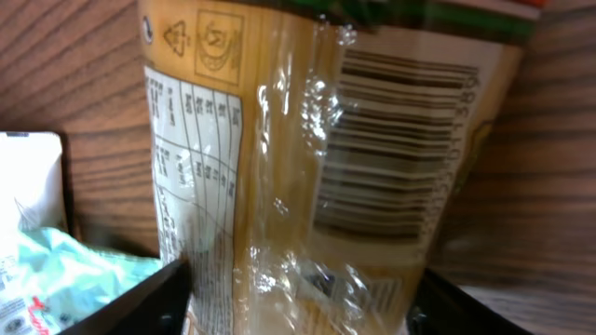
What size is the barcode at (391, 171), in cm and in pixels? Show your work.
Physical span ≈ 3.4 cm
Endpoints: (379, 242), (412, 60)
Span in pixels = √((412 − 379)² + (242 − 60)²) = 185 px
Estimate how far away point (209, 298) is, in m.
0.082
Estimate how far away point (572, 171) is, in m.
0.073
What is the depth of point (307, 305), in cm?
7.2
